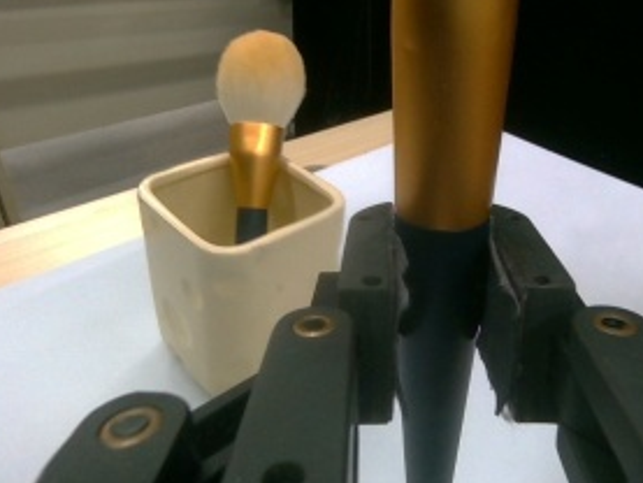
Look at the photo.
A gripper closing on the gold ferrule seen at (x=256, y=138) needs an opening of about 2.5 centimetres.
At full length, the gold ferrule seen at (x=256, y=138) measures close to 4.4 centimetres.
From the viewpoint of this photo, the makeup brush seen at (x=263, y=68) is 25.8 centimetres away.
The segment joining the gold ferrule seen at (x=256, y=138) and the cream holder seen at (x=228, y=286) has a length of 8.5 centimetres.
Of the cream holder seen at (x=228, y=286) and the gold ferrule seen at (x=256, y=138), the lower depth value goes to the cream holder.
